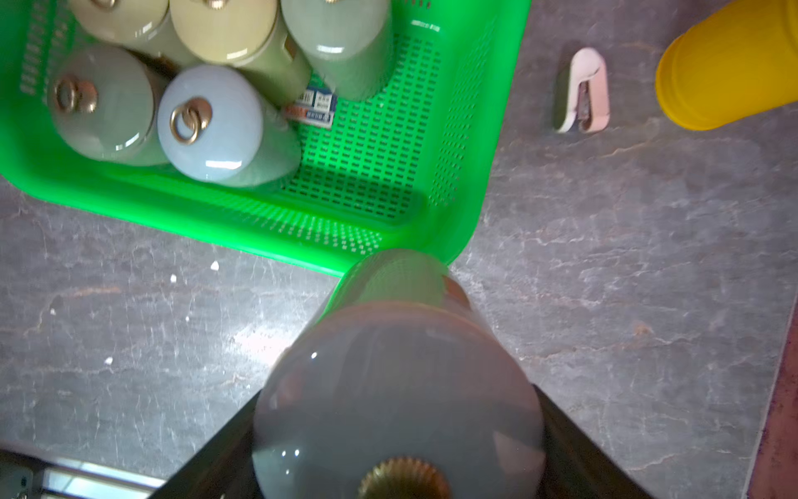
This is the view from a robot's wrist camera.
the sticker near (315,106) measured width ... 4.2 centimetres.
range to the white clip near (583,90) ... 26.3 centimetres.
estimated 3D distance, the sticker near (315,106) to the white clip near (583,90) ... 26.2 centimetres.
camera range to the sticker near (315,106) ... 29.1 centimetres.
